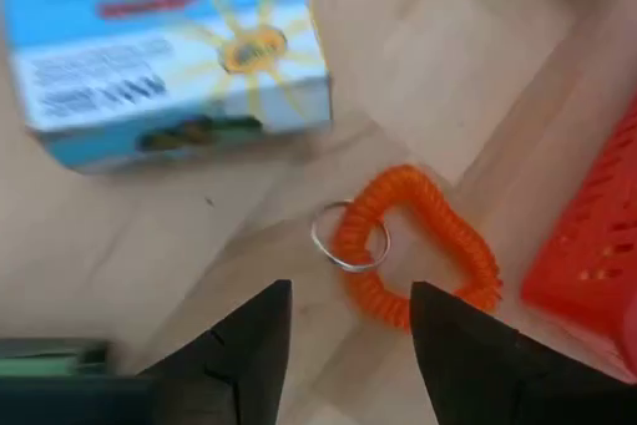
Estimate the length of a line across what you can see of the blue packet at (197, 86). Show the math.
Actual size ≈ 7.3 cm
Endpoints: (15, 86), (329, 86)
Apparent size = 329 − 15 = 314 px
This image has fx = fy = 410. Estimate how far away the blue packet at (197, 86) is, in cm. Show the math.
Distance = focal length × actual size ÷ apparent size = 410 × 7.3 ÷ 314 = 9.5 cm
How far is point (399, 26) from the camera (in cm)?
13.4
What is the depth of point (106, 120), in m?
0.094
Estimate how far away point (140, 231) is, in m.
0.120
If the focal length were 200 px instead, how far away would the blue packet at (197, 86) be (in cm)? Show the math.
Distance = focal length × actual size ÷ apparent size = 200 × 7.3 ÷ 314 = 4.6 cm
